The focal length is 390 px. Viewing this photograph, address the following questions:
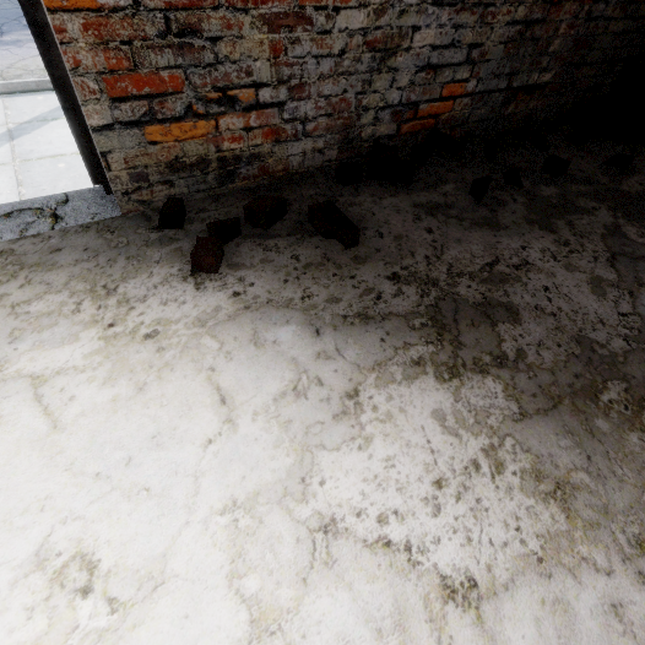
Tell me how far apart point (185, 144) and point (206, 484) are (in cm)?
147

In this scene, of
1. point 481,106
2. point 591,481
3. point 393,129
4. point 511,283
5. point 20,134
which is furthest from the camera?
point 20,134

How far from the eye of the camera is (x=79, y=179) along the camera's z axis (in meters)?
4.20

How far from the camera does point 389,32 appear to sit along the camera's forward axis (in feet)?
6.18

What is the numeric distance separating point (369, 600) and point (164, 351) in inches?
38.2

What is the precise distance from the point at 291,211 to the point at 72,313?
105cm

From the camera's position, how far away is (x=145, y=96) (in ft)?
5.22

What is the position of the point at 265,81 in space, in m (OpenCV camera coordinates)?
(-0.26, -1.12, 1.77)

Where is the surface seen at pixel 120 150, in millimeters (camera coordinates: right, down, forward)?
(-852, -738, 1691)

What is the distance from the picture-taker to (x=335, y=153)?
2.24m

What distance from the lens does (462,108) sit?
2488 mm

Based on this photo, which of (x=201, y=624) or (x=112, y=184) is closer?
(x=201, y=624)

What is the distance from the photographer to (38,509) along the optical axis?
3.53 feet

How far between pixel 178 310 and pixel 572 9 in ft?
10.1

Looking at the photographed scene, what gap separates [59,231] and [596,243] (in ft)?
8.59

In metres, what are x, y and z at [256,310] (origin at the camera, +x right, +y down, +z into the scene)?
(-0.25, -0.05, 1.55)

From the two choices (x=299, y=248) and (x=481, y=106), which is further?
(x=481, y=106)

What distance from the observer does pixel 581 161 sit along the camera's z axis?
8.56 ft

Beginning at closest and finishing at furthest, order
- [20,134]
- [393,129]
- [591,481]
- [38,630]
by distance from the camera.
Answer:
[38,630] → [591,481] → [393,129] → [20,134]

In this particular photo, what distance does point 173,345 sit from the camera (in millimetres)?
1423

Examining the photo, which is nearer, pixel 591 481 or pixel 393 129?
pixel 591 481

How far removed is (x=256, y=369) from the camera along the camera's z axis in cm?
137

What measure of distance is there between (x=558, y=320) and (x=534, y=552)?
94 centimetres
